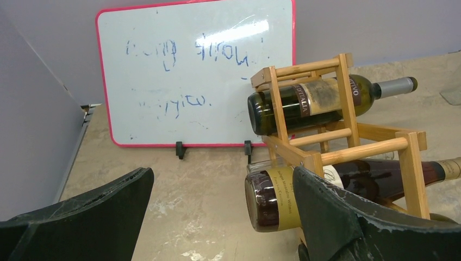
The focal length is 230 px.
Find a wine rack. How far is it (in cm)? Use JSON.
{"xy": [404, 141], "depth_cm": 23.7}
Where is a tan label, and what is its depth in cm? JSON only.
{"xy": [450, 165], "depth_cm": 30.8}
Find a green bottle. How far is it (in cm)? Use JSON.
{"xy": [311, 103], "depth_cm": 36.0}
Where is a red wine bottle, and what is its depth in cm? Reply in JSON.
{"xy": [368, 176], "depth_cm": 29.3}
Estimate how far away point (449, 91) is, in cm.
58.9
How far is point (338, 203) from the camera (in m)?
0.087
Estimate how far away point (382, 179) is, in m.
0.292
